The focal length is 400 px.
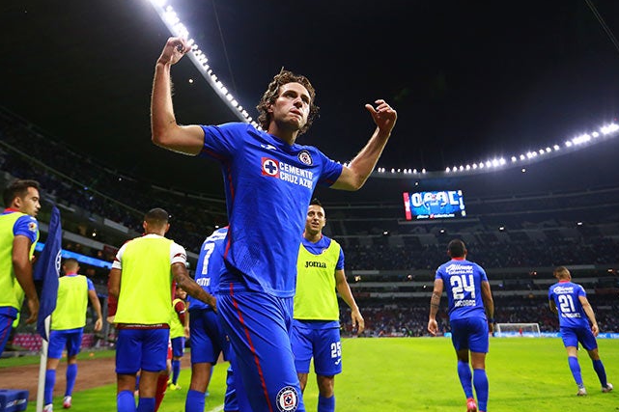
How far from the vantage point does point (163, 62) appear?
2.10m

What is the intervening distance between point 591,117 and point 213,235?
43578 mm

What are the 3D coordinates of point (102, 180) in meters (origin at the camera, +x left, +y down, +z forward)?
(17.86, -2.17, 34.96)

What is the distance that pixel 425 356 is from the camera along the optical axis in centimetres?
1740

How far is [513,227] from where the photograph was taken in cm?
5903

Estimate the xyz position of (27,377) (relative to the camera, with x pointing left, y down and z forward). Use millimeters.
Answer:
(8186, 4988, 11744)

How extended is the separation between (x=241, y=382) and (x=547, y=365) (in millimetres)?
14387

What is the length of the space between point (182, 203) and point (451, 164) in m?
34.1

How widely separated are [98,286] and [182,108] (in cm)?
1420

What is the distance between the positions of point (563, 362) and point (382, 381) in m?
7.83

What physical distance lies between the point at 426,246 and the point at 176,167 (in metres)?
37.2

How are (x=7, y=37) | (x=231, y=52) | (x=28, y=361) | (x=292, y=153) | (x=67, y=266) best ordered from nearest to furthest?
(x=292, y=153), (x=67, y=266), (x=28, y=361), (x=7, y=37), (x=231, y=52)

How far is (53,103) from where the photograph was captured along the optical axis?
27.9 metres

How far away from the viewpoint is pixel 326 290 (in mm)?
4996

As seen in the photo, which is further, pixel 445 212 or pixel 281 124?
pixel 445 212

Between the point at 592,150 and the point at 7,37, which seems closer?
the point at 7,37

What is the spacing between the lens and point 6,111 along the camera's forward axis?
29039 mm

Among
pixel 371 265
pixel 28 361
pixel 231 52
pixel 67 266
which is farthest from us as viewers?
pixel 371 265

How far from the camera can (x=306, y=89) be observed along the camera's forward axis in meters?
2.66

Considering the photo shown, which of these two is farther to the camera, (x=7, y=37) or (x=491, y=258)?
(x=491, y=258)

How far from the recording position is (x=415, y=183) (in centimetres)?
5211

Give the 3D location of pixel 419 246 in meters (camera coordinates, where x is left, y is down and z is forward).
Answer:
(-16.35, 6.02, 60.05)

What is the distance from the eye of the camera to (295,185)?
2.33 m
